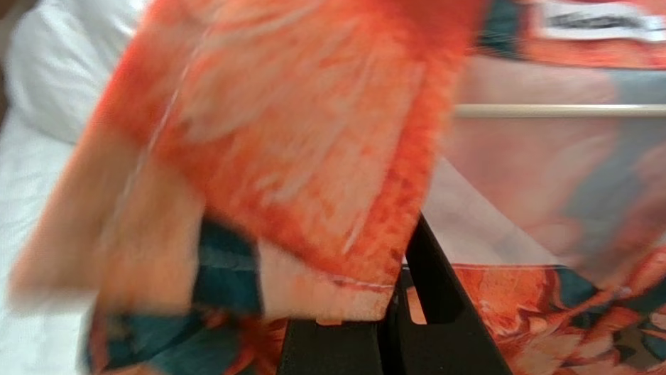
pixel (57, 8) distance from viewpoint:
921 millimeters
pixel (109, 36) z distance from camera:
809 millimeters
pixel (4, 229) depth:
857 millimeters
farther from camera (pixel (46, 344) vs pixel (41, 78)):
Pixel (41, 78)
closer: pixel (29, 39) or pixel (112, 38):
Pixel (112, 38)
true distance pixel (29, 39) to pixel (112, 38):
287 millimeters
